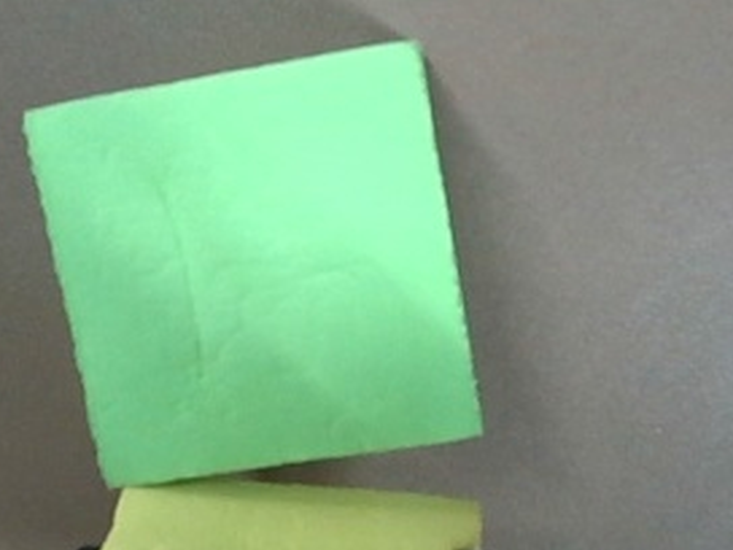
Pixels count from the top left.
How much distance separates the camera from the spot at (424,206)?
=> ~6.0 inches
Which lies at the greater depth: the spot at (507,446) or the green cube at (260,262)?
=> The spot at (507,446)
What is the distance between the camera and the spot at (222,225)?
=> ~6.1 inches
